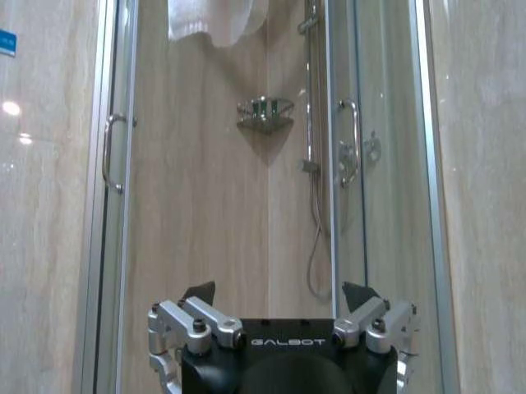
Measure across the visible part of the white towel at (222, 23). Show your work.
Physical size ≈ 20.4 cm
Edges: (168, 23), (262, 23)
Apparent size = 262 - 168 = 94 px
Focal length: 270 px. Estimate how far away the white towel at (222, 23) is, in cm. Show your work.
Depth = focal length × physical size / apparent size = 270 × 20.4 / 94 = 58.6 cm
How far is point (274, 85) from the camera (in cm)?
160.4
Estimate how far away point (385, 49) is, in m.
1.03
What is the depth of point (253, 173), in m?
1.54
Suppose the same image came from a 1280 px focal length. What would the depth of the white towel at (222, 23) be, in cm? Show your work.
Depth = focal length × physical size / apparent size = 1280 × 20.4 / 94 = 277.8 cm
